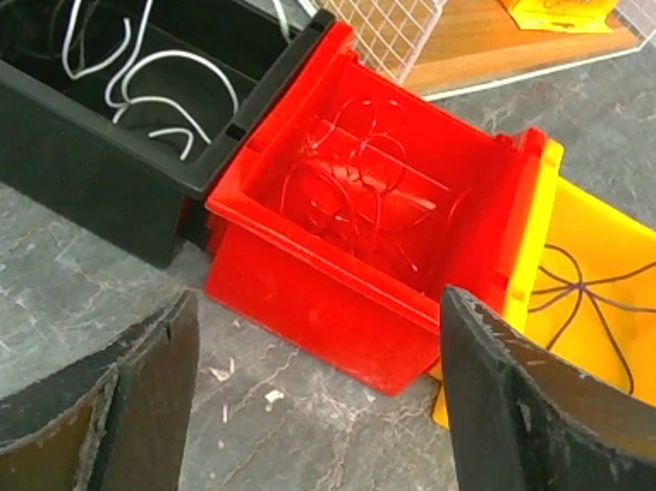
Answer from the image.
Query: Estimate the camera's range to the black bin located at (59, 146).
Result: About 26.8 cm from the camera.
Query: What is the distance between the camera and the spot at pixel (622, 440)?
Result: Depth: 7.0 cm.
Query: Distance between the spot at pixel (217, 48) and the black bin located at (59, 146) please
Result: Straight line: 15.3 cm.
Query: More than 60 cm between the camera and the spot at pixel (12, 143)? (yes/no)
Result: No.
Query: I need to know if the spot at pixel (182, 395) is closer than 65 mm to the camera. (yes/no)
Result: No.
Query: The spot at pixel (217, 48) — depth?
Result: Close to 39.4 cm.
